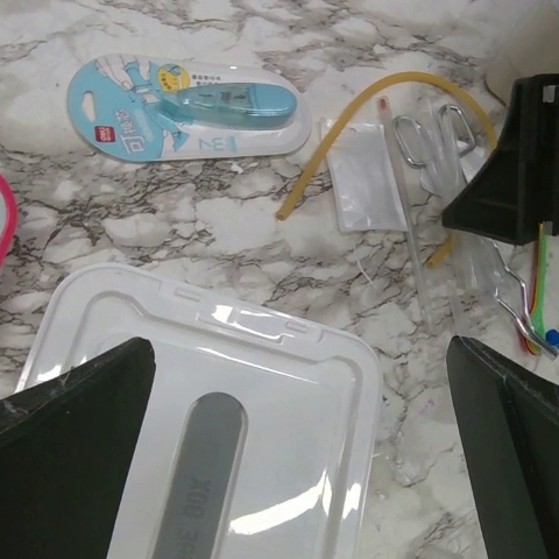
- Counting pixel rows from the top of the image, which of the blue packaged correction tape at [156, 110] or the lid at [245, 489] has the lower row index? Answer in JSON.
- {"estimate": "the blue packaged correction tape"}
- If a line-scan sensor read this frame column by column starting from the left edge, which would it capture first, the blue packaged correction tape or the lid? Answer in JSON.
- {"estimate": "the blue packaged correction tape"}
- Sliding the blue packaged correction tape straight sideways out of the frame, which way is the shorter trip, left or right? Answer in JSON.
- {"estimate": "left"}
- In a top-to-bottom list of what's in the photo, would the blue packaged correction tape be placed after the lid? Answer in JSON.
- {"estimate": "no"}
